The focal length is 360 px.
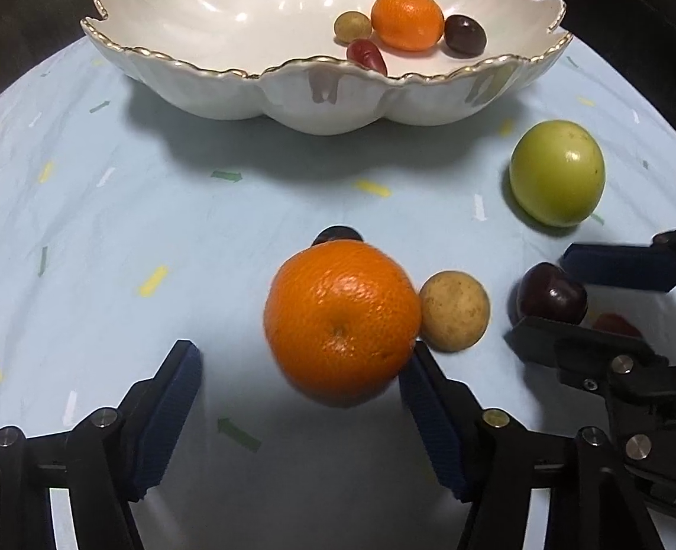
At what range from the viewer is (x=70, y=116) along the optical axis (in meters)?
0.172

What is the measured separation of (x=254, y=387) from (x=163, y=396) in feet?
0.125

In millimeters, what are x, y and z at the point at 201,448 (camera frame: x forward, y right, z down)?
(105, -44, 58)

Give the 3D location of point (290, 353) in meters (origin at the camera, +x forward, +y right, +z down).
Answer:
(0.098, -0.013, 0.022)

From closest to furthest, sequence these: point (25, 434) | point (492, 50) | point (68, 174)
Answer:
point (25, 434), point (68, 174), point (492, 50)

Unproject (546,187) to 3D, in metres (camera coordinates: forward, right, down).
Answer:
(0.132, 0.088, -0.034)

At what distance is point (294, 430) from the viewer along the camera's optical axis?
0.366ft

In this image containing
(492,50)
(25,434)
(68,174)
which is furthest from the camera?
(492,50)

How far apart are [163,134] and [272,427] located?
15.3 cm

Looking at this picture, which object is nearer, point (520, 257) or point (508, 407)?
point (508, 407)

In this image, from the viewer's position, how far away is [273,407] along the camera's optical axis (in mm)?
114

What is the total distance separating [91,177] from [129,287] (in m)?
0.074

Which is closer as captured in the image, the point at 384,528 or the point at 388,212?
the point at 384,528

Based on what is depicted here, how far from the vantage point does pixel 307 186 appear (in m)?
0.154

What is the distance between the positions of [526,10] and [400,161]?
0.150 meters

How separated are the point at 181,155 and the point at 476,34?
19.0cm

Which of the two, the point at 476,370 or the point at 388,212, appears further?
the point at 388,212

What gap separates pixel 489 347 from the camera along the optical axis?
0.128 m

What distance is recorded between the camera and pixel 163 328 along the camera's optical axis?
0.123m

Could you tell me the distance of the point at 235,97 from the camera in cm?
11.5

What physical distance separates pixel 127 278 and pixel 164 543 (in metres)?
0.104

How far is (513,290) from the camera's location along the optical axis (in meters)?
0.138

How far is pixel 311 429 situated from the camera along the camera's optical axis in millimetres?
112
